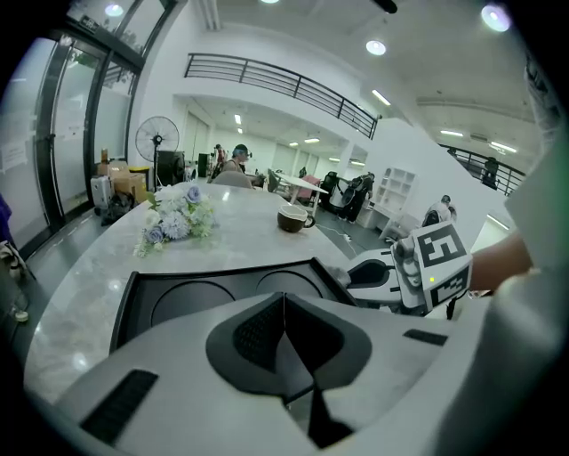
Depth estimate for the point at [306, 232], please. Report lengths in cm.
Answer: about 47.2 centimetres
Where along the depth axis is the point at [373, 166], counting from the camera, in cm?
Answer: about 326.4 centimetres
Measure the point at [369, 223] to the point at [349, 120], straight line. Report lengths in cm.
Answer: about 309.7 centimetres
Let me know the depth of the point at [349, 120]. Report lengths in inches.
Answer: about 124.2 inches
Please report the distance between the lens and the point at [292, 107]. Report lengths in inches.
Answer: about 108.8 inches
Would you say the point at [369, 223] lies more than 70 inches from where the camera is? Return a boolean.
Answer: true
